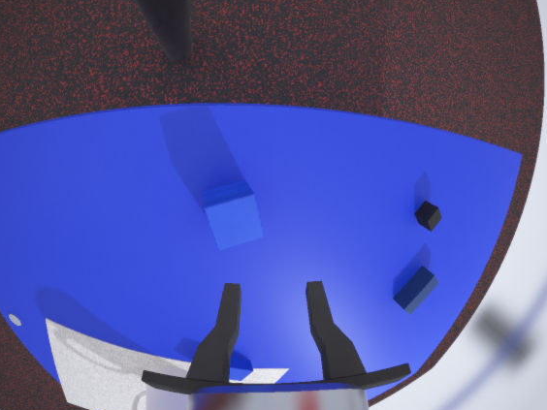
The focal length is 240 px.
Camera-to-cube at (233,214) range? I need it in centimeters. A rough figure will do. Don't use digits. Answer: eighteen centimetres
i need the depth for the mug at (162,404)
I need it in centimeters. A rough figure will do. Don't use digits. Answer: twenty-two centimetres
What is the distance between the camera and point (62,303)? I need it in centimeters. A rough figure will do. Don't use digits. Answer: nineteen centimetres
Would you say the block at (428,215) sits under 53 centimetres away from the camera? Answer: yes
Out of point (321,172) and point (473,198), which one is the farther away? Answer: point (473,198)
